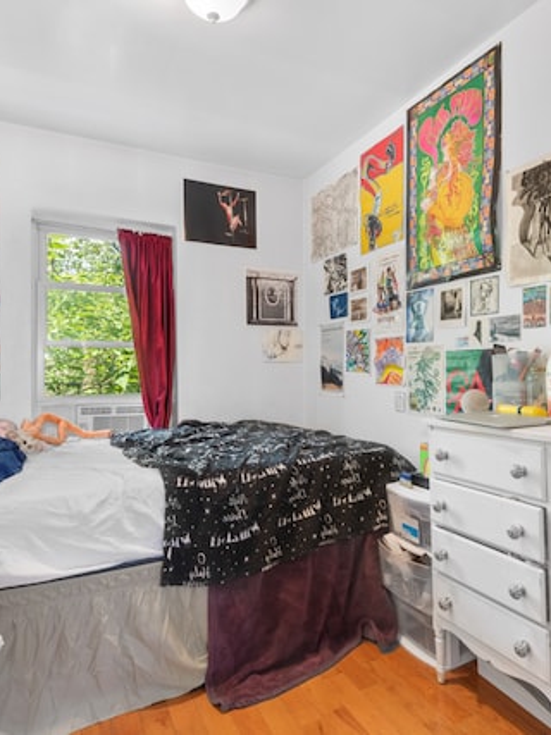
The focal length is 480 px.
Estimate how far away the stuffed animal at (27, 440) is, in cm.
239.6
